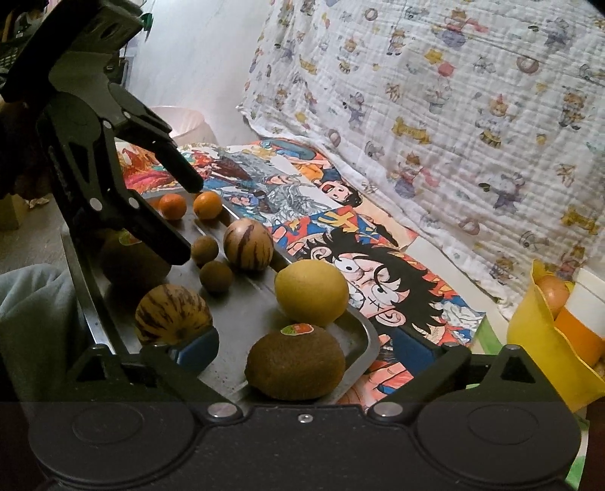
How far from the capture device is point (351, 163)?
20.39 inches

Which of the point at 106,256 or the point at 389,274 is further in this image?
the point at 389,274

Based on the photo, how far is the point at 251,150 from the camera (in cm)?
51.4

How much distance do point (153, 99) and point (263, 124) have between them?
144.9 cm

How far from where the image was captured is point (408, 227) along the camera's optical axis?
0.458 metres

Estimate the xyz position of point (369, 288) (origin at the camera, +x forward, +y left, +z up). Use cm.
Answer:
(30.7, -7.0, -3.1)

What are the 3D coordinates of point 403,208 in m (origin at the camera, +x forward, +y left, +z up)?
(0.461, -0.167, 0.090)

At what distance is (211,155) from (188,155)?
1.52 inches

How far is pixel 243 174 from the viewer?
0.434m

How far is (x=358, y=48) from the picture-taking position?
0.433 meters

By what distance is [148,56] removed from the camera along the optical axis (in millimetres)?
1635

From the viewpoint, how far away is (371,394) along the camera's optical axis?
19.6 cm

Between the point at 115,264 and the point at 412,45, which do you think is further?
the point at 412,45

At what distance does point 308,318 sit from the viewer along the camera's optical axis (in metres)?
0.224

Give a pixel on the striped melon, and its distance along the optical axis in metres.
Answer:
(172, 315), 0.154 metres

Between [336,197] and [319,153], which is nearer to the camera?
[336,197]

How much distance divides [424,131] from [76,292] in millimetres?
495

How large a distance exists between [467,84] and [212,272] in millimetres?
439
